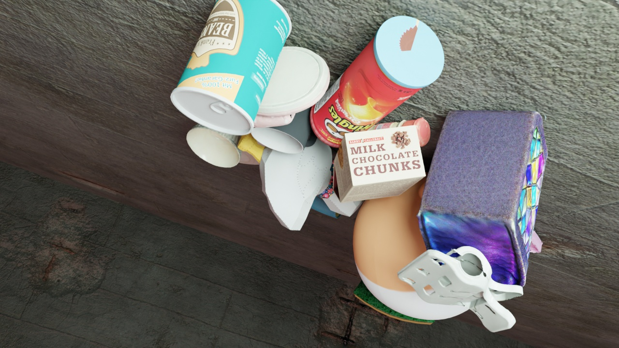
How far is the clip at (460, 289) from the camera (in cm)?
58.5
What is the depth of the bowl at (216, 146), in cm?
89.9
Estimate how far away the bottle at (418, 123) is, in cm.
69.2
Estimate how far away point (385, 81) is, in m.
0.518
